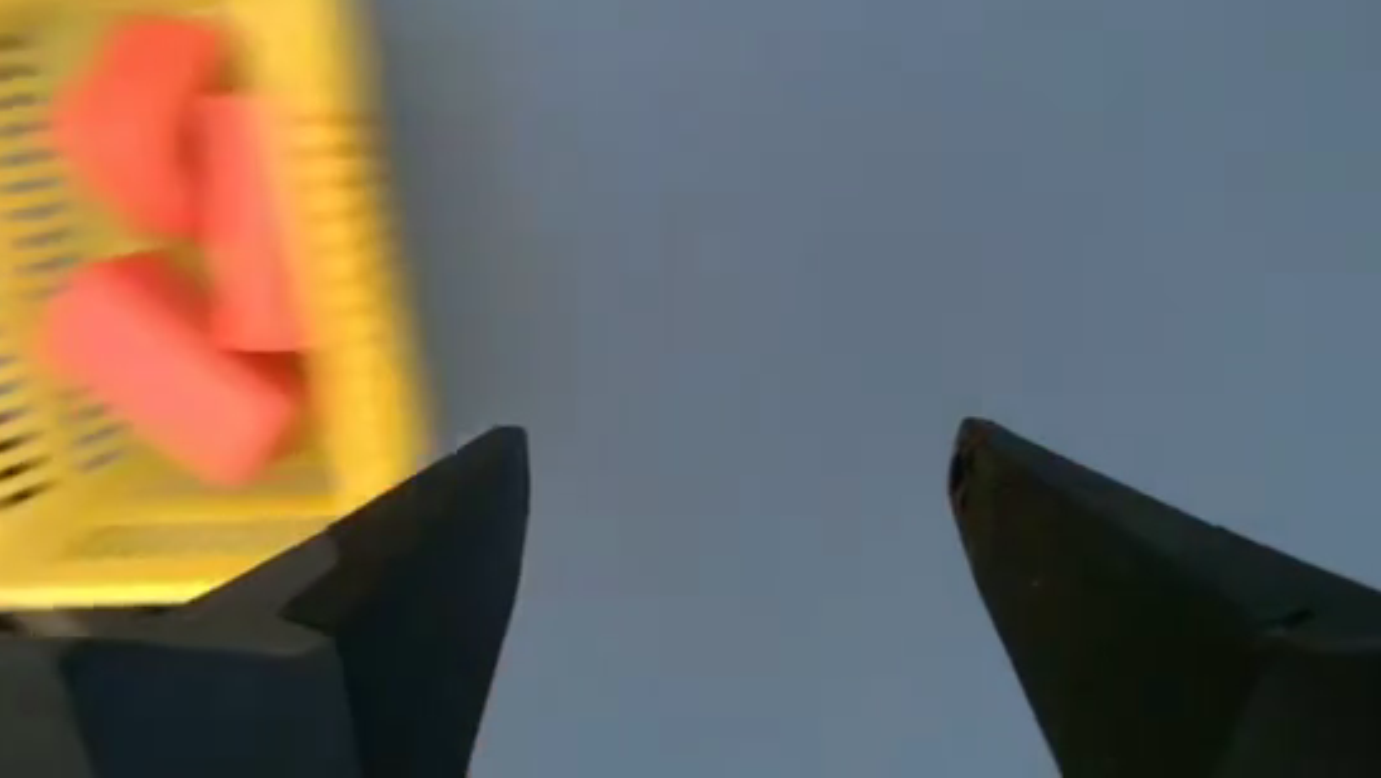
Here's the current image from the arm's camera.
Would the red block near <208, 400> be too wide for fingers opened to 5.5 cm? no
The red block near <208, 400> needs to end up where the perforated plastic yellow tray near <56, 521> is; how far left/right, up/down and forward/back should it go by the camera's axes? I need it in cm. left 4.1; down 3.2; forward 0.1
